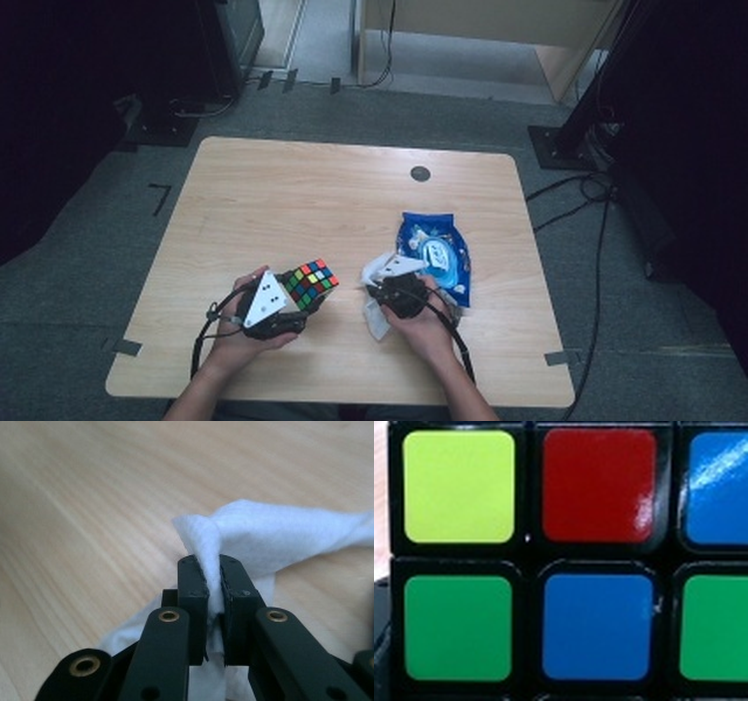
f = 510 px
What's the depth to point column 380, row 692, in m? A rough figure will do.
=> 0.07 m
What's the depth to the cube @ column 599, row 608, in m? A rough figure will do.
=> 0.08 m
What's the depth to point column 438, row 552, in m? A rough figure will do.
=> 0.08 m
